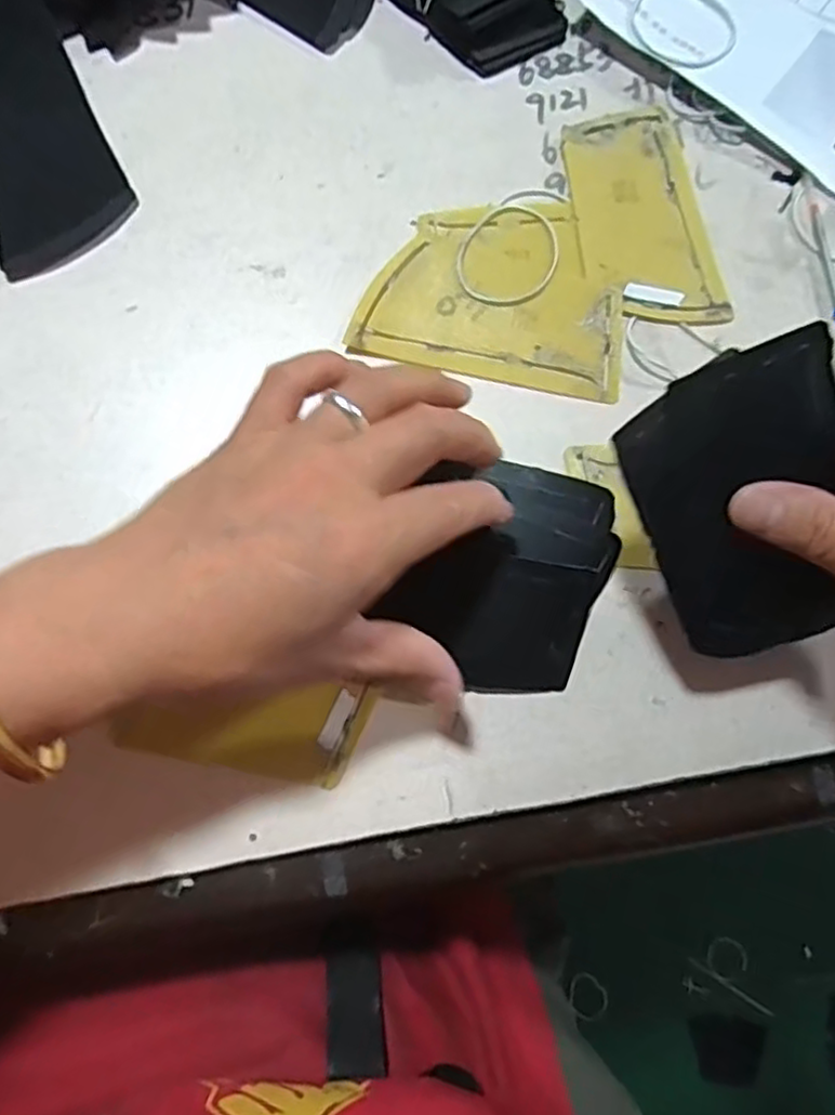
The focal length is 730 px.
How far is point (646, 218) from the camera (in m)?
0.352
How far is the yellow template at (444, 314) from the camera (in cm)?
34.2
